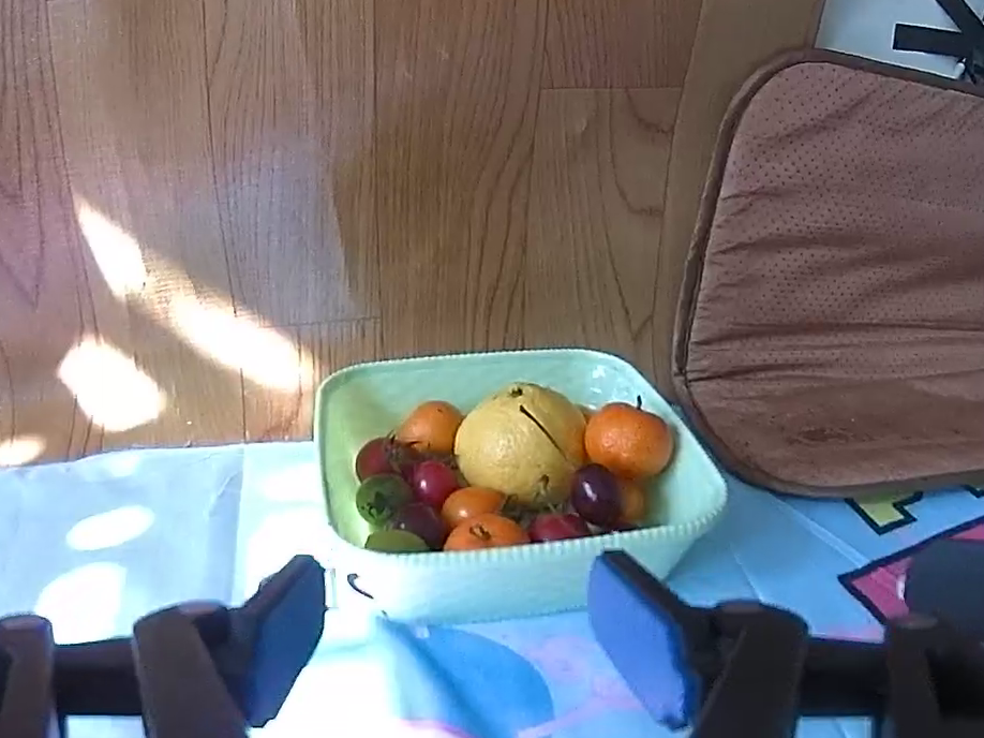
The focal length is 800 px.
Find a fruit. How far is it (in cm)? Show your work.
Position in the image: (518, 442)
Edges: (505, 492), (540, 388)
Size in pixels = sqrt((540 - 505)**2 + (492 - 388)**2) = 110 px
Physical size ~ 5.3 cm
Distance from the camera = focal length * physical size / size in pixels = 800 * 5.3 / 110 = 38.5 cm
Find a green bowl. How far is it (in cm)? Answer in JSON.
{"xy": [441, 587], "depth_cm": 31.4}
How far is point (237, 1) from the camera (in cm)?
37.0
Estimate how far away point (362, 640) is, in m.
0.32
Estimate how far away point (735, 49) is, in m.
0.43
